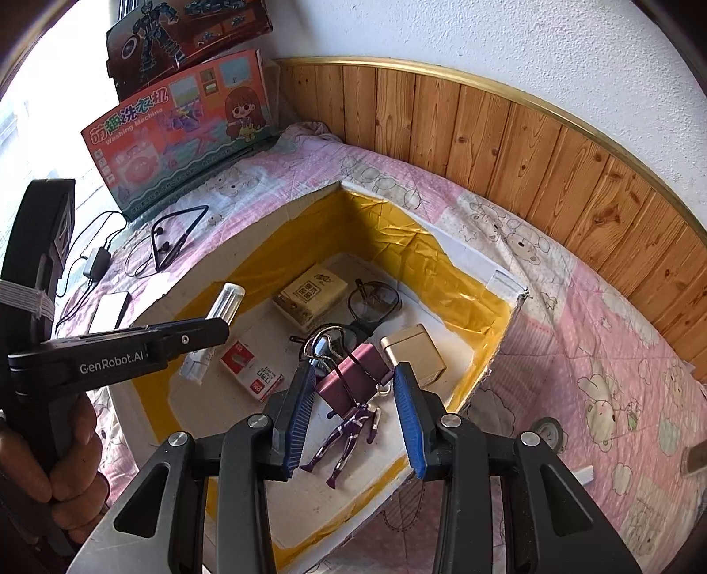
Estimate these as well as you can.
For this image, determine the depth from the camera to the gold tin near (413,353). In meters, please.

0.239 meters from the camera.

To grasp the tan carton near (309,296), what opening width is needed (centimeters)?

7.6 centimeters or so.

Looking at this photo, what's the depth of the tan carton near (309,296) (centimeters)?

Somewhere near 30.2 centimeters.

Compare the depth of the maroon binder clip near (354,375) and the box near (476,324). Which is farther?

the box

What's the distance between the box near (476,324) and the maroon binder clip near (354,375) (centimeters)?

About 18.8 centimeters.

